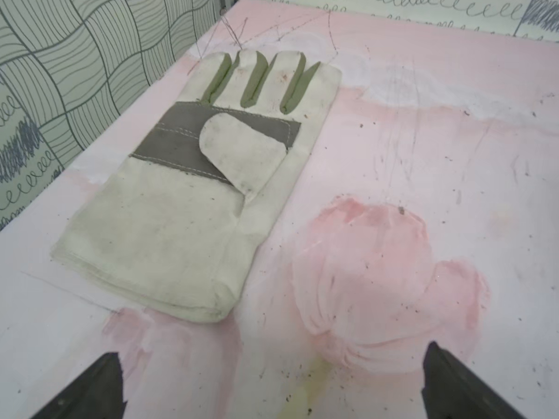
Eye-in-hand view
(1) Determine whether the gripper is lined up with the work glove near [202, 187] to a tolerance of 1 inch. Reply YES or NO.
Solution: NO
(2) What's the remaining forward stroke to the work glove near [202, 187]?
Solution: About 5.4 inches
